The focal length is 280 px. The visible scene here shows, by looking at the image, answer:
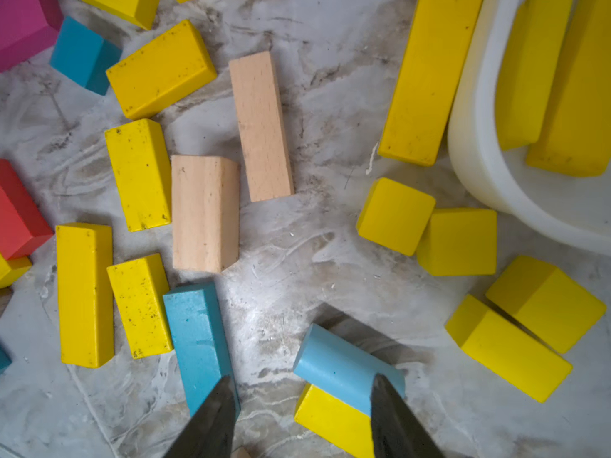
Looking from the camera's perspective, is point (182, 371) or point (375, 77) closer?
point (375, 77)

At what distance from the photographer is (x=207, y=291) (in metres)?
0.18

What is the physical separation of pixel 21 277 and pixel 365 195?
25.6cm

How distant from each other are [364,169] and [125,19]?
16.8cm

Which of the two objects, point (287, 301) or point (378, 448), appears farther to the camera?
point (287, 301)

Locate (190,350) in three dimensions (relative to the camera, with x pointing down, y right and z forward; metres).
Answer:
(0.072, -0.074, 0.178)

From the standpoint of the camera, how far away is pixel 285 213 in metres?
0.17

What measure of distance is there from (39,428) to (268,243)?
237 mm

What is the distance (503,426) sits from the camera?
17.3 centimetres

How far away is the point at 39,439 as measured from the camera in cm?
22.0

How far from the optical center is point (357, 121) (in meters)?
0.16

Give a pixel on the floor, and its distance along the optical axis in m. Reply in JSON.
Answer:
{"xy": [320, 265], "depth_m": 0.176}

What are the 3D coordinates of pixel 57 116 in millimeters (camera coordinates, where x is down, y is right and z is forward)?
(-71, -167, 187)

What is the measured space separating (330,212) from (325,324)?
0.222 feet

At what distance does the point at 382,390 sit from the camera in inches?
3.29

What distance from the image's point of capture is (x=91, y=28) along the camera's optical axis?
17.8 cm

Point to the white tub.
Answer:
[472, 156]

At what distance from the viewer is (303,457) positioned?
19.2 cm

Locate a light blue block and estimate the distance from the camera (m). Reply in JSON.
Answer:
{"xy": [339, 359], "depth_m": 0.154}

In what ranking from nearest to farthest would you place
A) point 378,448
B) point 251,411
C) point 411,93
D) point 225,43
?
point 378,448 → point 411,93 → point 225,43 → point 251,411
